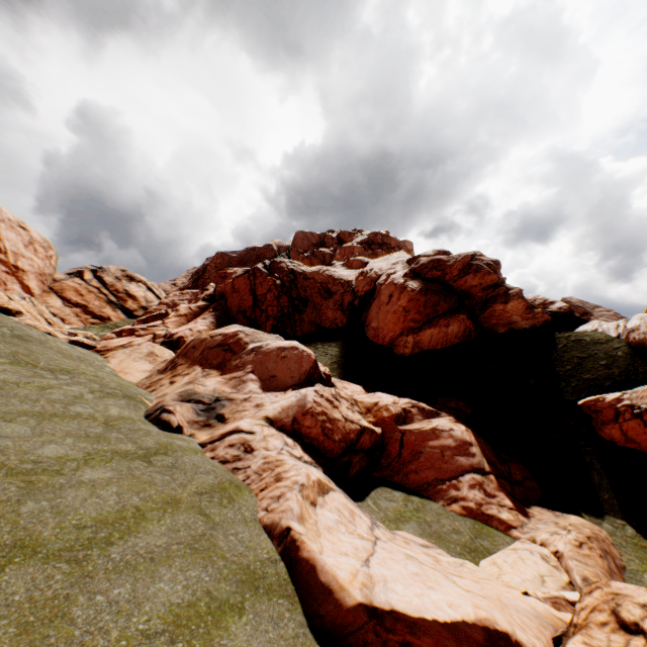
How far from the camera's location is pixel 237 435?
1366 centimetres

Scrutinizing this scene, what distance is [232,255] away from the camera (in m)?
78.1

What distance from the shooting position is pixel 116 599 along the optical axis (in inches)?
234

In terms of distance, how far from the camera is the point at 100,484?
8.79 metres

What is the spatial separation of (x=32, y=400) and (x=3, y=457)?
4.19 meters

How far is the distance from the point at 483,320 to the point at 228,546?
1073 inches

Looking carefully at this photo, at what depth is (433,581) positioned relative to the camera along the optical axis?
25.6 feet

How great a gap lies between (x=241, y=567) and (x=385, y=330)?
25.8m

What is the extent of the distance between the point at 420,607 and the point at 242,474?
723 centimetres

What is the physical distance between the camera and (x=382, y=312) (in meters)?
32.6

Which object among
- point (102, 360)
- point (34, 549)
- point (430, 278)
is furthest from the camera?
point (430, 278)

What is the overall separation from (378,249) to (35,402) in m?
63.6

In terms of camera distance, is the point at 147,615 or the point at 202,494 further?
the point at 202,494

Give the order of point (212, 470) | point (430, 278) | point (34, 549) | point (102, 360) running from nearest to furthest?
point (34, 549) < point (212, 470) < point (102, 360) < point (430, 278)

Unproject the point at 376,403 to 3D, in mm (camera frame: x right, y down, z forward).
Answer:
(3333, 5046, 20312)

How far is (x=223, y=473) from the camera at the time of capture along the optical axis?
11305 mm

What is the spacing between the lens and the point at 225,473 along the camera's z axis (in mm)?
11445

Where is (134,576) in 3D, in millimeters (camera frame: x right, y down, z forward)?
(-3775, 5070, 6477)

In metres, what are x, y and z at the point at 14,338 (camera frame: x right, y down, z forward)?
(-17.63, 0.84, 18.47)

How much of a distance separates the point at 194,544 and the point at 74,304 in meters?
54.9

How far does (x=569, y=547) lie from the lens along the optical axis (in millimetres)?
12227

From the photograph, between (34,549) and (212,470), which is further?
(212,470)

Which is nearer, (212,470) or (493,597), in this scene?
(493,597)
